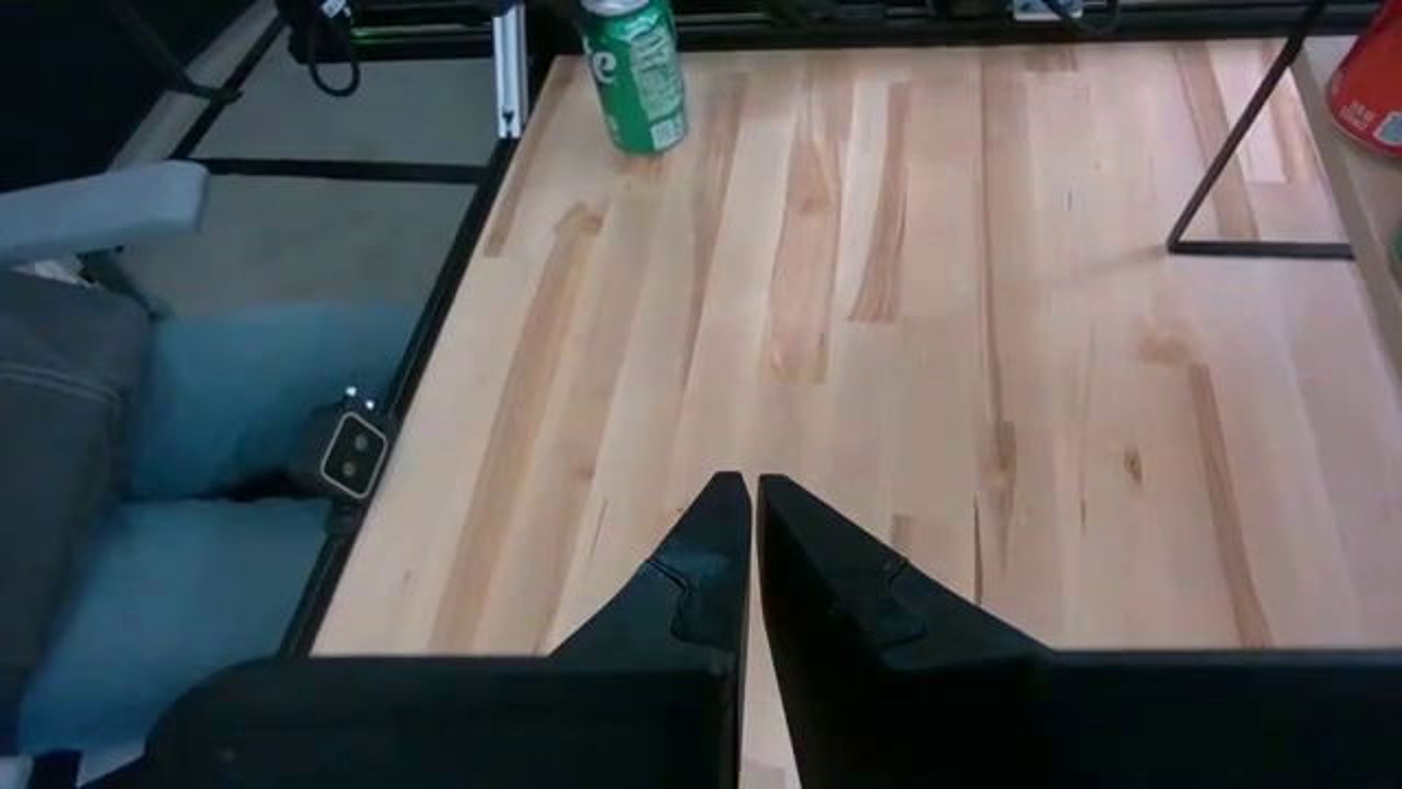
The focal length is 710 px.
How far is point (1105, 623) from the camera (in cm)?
35.2
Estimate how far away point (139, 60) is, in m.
2.195
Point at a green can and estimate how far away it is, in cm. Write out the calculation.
Pixel: (629, 31)
Edge pixels: (594, 81), (680, 67)
Span in the image = √((680 − 594)² + (81 − 67)²) = 87 px
Actual span ≈ 6.3 cm
Depth = focal length × actual span / span in the image = 710 × 6.3 / 87 = 51.4 cm
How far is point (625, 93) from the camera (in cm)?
50.9
